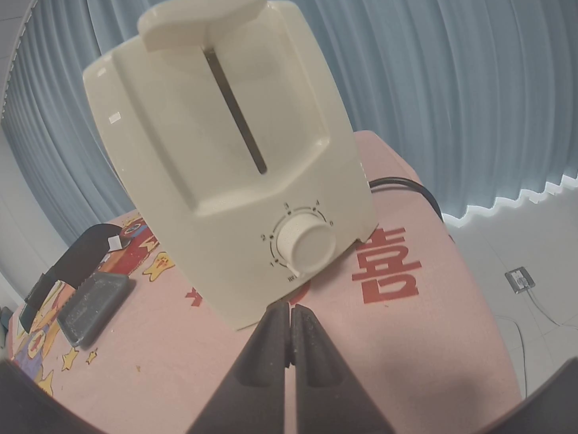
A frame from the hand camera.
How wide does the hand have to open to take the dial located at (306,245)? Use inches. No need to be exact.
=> Around 1 inch.
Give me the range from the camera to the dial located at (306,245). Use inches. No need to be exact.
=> Around 4 inches.
